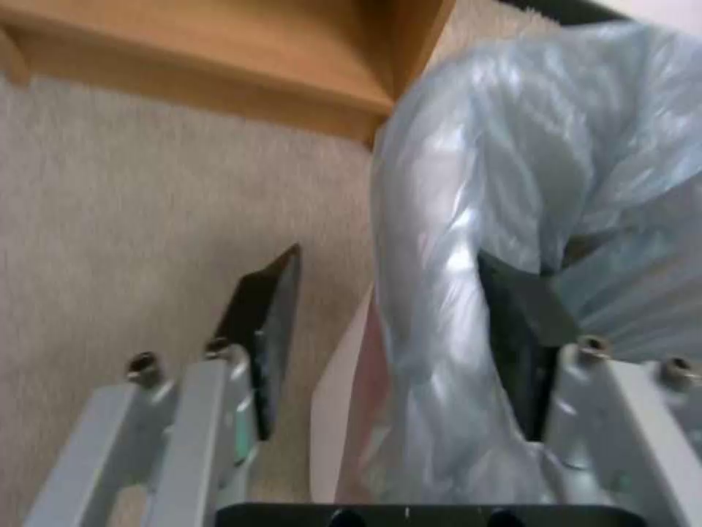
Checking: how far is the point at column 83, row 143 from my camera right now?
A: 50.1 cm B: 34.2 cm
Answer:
B
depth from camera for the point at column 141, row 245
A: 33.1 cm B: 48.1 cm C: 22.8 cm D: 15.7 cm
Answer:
A
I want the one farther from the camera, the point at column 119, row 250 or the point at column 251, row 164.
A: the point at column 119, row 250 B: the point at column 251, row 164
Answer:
B
